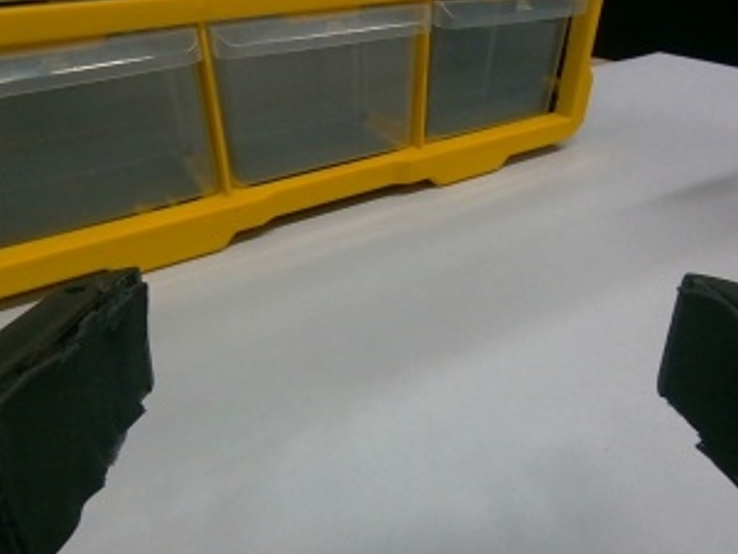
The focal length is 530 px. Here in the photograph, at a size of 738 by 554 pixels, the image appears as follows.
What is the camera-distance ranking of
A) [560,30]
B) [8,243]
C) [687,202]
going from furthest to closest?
[560,30] → [687,202] → [8,243]

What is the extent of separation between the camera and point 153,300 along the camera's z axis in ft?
0.798

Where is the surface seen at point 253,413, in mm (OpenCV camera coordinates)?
(-41, 48, 189)

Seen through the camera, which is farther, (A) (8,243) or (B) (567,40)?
(B) (567,40)

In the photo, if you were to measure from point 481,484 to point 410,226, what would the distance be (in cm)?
16.1

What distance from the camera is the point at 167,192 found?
0.262m

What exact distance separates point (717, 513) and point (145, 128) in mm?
260

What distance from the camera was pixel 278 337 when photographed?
0.730 ft

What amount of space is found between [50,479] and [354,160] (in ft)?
0.868

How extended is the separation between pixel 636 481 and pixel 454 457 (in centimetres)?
5.6

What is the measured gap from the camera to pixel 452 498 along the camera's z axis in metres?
0.162

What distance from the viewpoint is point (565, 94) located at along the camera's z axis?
1.201ft

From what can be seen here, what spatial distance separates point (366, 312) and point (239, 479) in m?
0.093

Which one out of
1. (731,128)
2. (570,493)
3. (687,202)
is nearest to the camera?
(570,493)

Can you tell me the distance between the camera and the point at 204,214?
0.263 metres

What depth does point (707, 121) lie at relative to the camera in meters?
0.434

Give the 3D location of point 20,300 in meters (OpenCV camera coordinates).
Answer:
(-0.161, 0.011, 0.241)

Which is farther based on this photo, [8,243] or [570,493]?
[8,243]

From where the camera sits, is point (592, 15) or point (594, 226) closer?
point (594, 226)

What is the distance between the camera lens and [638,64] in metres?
0.585

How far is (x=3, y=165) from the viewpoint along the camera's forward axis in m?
0.219

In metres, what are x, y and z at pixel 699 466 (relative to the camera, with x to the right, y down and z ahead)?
(0.105, 0.060, 0.171)

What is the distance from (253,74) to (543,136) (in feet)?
0.674
